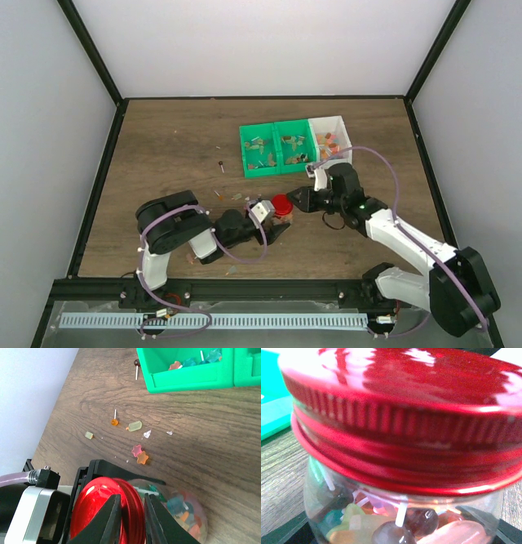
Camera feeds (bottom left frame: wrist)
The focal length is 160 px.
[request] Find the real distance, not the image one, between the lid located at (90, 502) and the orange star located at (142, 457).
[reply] 15.1 centimeters
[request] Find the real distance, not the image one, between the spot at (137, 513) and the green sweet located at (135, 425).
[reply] 21.4 centimeters
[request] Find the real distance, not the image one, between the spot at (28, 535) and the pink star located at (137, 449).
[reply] 19.3 centimeters
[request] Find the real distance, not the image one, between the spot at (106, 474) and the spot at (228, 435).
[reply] 15.1 centimeters
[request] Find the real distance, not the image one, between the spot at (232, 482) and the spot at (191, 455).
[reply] 5.6 centimeters
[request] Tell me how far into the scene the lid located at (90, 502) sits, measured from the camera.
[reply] 11.8 centimeters
